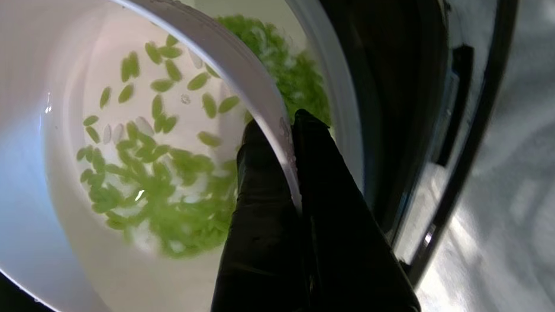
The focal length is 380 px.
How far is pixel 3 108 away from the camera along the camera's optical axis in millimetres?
168

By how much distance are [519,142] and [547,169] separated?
2.0cm

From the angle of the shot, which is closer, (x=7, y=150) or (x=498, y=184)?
(x=7, y=150)

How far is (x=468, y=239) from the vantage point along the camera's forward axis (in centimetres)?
24.7

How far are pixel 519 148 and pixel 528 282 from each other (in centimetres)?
8.2

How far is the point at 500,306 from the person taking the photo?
24.6 cm

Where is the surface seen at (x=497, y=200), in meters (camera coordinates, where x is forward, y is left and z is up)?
(0.235, -0.132, -0.026)

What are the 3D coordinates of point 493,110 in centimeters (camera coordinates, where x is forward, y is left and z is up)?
(22.5, -12.5, 2.7)

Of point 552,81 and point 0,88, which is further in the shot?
point 552,81

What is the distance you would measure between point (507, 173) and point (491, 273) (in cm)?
6.5

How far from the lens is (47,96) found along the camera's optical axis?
6.98 inches

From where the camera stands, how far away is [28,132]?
0.18 metres

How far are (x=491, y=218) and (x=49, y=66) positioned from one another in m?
0.26

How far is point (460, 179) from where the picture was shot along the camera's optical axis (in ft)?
0.80

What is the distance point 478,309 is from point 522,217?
6.8 centimetres

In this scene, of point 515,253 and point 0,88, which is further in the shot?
point 515,253

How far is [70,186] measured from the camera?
7.39 inches

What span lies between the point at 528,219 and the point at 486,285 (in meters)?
0.05

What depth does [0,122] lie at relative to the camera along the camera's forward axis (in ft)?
0.56

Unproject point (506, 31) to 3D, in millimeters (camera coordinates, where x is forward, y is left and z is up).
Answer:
(212, -127, 69)

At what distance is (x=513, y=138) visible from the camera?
0.22 metres
